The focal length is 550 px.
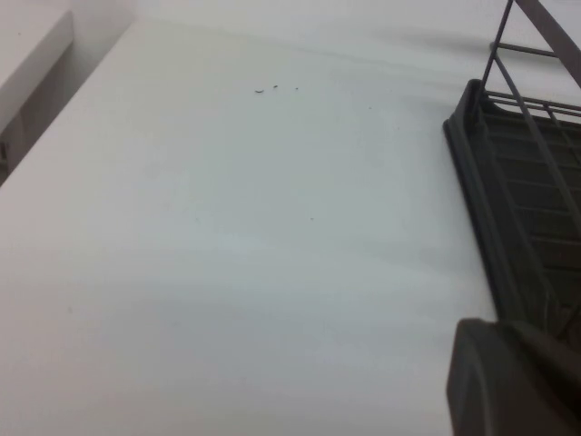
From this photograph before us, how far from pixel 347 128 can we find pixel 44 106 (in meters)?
0.34

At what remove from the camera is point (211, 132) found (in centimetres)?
43.5

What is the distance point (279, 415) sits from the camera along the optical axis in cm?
26.3

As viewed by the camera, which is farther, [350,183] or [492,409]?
[350,183]

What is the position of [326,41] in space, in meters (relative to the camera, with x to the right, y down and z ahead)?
(0.040, -0.194, 0.568)

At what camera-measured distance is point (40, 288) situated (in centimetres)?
30.0

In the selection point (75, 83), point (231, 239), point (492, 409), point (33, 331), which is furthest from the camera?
point (75, 83)

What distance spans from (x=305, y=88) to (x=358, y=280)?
238 mm

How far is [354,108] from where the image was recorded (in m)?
0.49

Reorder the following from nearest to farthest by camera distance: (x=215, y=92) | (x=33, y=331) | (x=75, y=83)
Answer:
(x=33, y=331)
(x=215, y=92)
(x=75, y=83)

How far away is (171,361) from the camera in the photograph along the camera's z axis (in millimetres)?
278

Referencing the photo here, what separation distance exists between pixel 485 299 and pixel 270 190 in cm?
16.0

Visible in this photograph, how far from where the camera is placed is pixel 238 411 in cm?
26.2

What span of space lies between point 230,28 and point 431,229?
0.32 metres

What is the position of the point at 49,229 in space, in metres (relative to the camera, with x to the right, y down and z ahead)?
(-0.143, -0.001, 0.333)

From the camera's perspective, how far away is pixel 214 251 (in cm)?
33.9

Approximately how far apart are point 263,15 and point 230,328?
0.37m

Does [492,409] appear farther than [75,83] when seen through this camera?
No

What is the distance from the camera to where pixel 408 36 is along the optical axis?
55.8 cm

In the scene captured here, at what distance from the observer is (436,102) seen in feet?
1.72

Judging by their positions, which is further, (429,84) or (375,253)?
(429,84)

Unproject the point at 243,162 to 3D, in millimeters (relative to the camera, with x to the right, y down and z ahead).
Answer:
(-33, -51, 411)

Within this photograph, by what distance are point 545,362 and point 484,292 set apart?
0.870 ft
